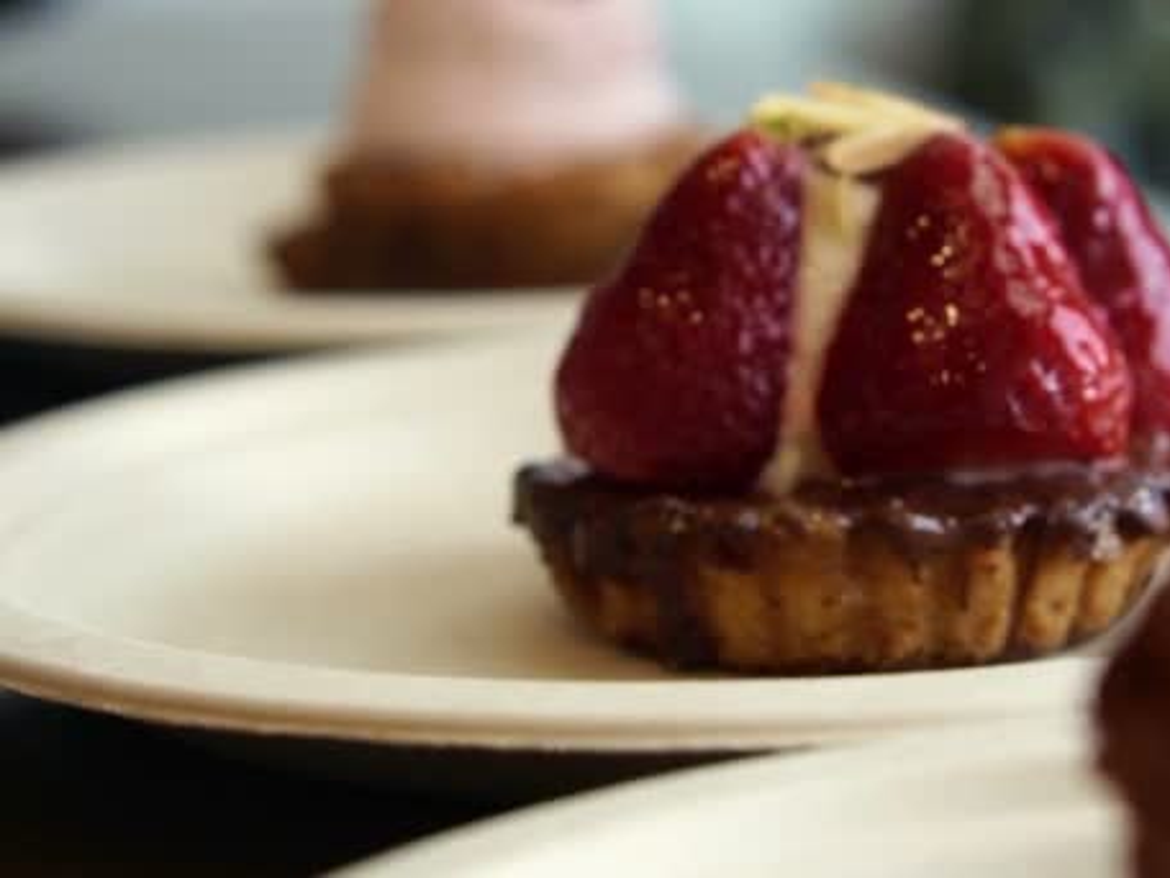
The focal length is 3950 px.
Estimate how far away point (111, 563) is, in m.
0.50
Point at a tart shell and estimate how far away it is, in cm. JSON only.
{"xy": [860, 566], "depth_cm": 45.2}
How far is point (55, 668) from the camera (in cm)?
41.0
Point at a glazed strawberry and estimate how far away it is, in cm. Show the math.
Location: (694, 329)
Edges: (635, 481), (765, 139)
Apparent size = √((765 - 635)² + (481 - 139)²) = 366 px
Real size ≈ 4.2 cm
Distance from the camera = focal length × real size / apparent size = 3950 × 4.2 / 366 = 45.3 cm
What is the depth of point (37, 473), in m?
0.51
